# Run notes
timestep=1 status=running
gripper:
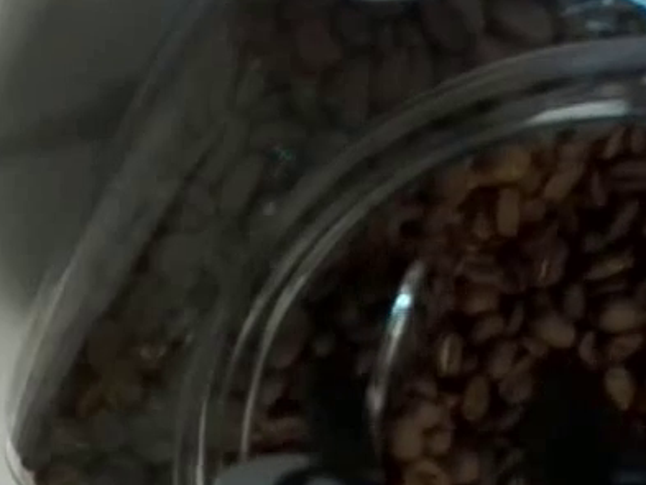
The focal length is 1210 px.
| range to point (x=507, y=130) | 17 cm |
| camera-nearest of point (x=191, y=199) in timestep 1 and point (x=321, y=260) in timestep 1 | point (x=321, y=260) in timestep 1 |
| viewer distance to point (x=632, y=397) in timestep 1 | 25 cm |
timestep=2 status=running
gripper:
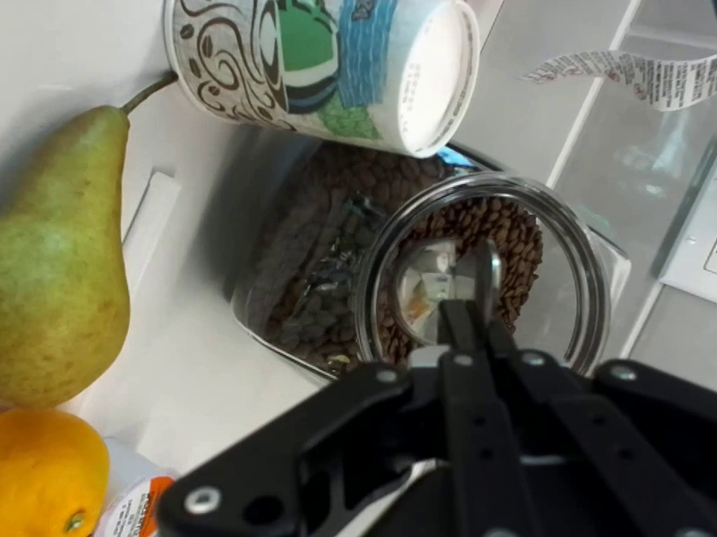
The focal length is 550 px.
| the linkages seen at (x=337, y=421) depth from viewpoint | 10 cm |
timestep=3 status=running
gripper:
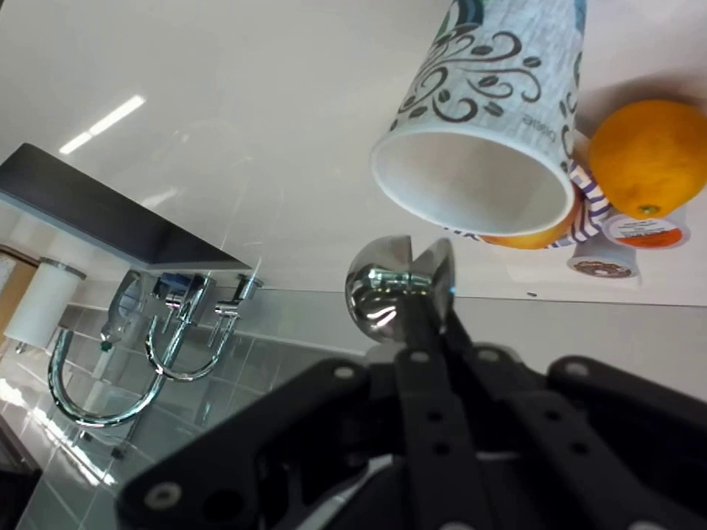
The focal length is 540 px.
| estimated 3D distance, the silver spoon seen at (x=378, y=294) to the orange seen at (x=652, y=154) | 19 cm |
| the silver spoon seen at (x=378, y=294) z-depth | 18 cm |
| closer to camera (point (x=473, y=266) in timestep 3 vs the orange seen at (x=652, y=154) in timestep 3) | the orange seen at (x=652, y=154) in timestep 3 |
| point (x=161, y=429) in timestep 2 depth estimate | 33 cm |
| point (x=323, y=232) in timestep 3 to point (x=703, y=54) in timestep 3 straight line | 44 cm |
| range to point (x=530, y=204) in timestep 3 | 25 cm |
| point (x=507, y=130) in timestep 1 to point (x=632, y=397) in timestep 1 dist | 10 cm |
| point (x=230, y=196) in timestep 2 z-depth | 30 cm |
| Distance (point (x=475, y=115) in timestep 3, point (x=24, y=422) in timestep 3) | 175 cm |
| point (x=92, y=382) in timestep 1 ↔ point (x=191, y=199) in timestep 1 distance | 4 cm |
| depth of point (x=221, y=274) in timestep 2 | 32 cm |
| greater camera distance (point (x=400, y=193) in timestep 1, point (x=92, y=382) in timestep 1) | point (x=92, y=382) in timestep 1 |
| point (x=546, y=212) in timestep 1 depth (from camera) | 23 cm |
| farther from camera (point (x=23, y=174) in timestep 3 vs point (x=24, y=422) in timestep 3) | point (x=24, y=422) in timestep 3 |
